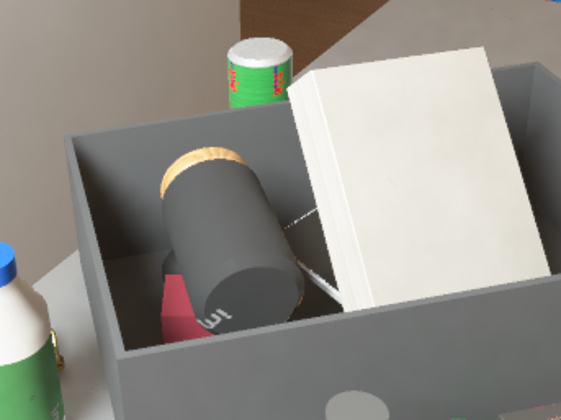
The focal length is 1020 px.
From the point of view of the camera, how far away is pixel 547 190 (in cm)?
85.0

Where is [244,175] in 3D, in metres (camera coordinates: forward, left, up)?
(0.692, 0.025, 0.023)

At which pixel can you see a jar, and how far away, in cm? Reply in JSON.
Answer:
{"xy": [228, 244], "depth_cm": 63.0}

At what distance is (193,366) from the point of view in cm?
55.6

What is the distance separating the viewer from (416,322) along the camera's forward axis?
0.585 meters

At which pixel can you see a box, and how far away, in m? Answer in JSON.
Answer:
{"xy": [416, 178], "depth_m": 0.664}

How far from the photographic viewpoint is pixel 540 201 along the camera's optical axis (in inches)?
34.00

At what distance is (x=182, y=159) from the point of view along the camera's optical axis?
0.708 metres

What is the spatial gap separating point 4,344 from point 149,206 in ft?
0.789

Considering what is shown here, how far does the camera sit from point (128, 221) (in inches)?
31.42

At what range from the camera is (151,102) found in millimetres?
1355

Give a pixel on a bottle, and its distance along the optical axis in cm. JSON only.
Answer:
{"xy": [8, 360], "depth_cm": 58.4}

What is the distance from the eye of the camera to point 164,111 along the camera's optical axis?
4.562 ft

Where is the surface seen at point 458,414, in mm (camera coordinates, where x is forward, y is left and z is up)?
(635, -105, -122)

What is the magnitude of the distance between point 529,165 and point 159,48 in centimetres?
61.7
